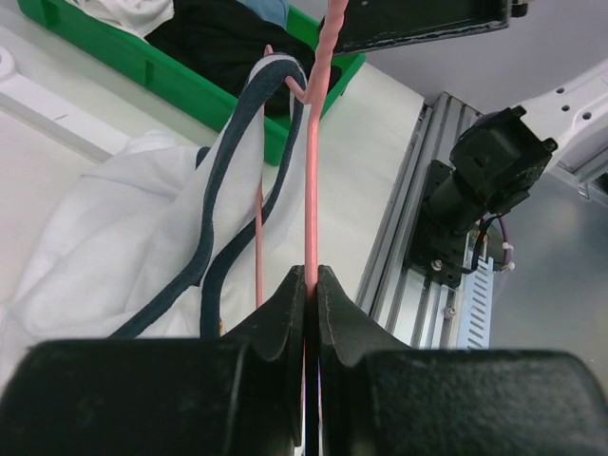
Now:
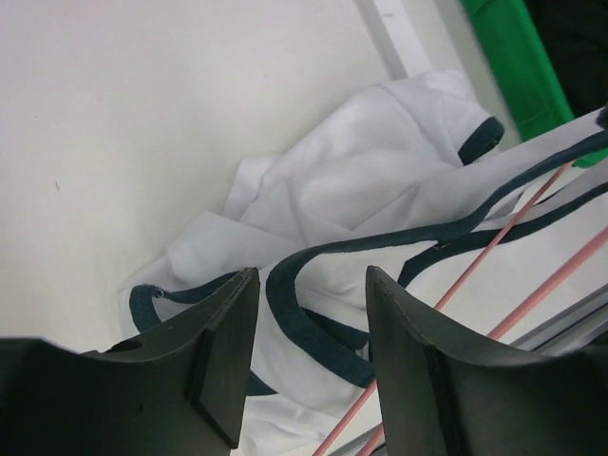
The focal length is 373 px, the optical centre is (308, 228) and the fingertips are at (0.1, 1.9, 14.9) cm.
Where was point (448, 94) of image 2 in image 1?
[157, 150]
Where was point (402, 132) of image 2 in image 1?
[126, 201]
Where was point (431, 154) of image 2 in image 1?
[161, 203]
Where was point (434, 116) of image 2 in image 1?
[149, 174]
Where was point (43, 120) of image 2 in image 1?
out of view
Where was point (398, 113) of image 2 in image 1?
[114, 188]
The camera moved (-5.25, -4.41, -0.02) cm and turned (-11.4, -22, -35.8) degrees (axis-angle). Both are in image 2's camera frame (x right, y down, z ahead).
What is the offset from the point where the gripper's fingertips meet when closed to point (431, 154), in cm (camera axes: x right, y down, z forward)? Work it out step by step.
Same point in image 1: (161, 203)
Lens distortion: small
Without the rotation = (161, 203) rotated by (11.4, 22, 35.8) degrees = (364, 96)
Disparity in x = 364 - 431 = -67 px
Pixels from centre = 364 - 308 = 56 px
Depth = (focal length · move right - pixels from centre · move ahead) / disparity = (373 · (-5.25) - 56 · (-0.02)) / (-67) = (-1958.25 - (-1.12)) / (-67) = -1957.13 / (-67) = 29.2 cm
Right of the camera = (x - centre x) · depth / focal length = (431 - 308) · 29.2 / 373 = 9.6 cm
Down from the camera = (y - centre y) · depth / focal length = (154 - 228) · 29.2 / 373 = -5.8 cm
Offset = (right, down, depth) - fingertips = (9.6, -5.8, 29.2) - (0.1, 1.9, 14.9) = (9.5, -7.7, 14.3) cm
Would closing now pinch that exact spot? no
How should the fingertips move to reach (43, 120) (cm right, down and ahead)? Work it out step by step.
Same point in image 1: out of view, so can't triangulate
Estimated depth ≈ 28.1 cm
Right of the camera ≈ -20.4 cm
Down from the camera ≈ -8.3 cm
Offset = (right, down, depth) - fingertips = (-20.4, -8.3, 28.1) - (0.1, 1.9, 14.9) = (-20.5, -10.2, 13.2) cm
Would closing now pinch that exact spot? no
